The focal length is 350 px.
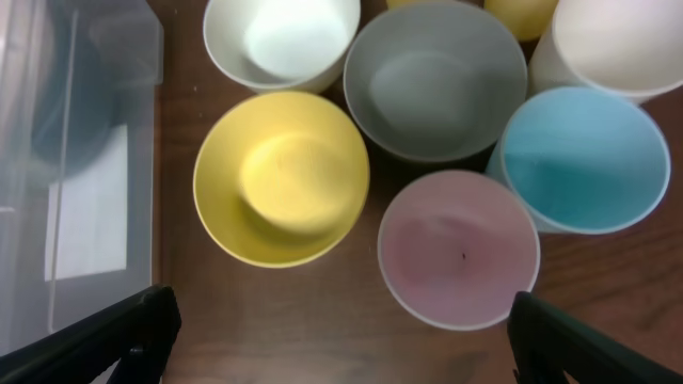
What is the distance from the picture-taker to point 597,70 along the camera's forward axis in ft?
0.799

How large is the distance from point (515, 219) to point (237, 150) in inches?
7.53

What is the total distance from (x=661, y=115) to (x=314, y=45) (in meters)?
0.268

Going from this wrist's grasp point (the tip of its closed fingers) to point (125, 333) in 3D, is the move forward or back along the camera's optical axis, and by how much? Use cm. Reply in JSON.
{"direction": "back", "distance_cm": 2.1}

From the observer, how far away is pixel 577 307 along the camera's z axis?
0.227 m

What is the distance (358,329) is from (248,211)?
0.388 feet

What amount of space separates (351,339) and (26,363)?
0.210 metres

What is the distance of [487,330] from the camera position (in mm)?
231

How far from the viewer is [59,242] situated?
0.927ft

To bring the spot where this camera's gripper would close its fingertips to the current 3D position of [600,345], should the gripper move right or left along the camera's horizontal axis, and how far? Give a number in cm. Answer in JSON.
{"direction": "right", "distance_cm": 5.0}

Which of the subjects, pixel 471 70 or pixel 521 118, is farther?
pixel 471 70

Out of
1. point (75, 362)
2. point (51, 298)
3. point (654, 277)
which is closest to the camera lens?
point (75, 362)

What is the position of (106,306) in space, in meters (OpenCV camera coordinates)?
(-0.181, 0.090, 0.267)

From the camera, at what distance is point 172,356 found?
0.254m

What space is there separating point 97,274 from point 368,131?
240 mm

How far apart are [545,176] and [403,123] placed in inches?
4.28

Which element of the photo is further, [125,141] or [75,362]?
[125,141]

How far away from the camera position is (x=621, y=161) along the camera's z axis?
0.188 meters

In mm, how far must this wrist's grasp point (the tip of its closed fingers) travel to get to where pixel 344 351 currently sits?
164

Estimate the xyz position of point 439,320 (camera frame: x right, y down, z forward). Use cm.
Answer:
(4.7, 6.1, 16.2)

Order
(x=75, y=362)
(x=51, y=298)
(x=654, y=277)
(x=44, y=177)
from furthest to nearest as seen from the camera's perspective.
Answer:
(x=51, y=298) > (x=654, y=277) > (x=44, y=177) > (x=75, y=362)

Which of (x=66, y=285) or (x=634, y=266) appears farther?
(x=66, y=285)

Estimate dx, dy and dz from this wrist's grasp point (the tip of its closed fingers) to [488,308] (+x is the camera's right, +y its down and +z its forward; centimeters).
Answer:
(7.5, 2.4, 7.6)

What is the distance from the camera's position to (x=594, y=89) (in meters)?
0.176

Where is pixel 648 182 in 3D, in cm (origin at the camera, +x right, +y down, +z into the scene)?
(15.2, -0.4, 16.9)

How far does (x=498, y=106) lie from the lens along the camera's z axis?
243mm

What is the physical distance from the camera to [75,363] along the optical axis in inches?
2.41
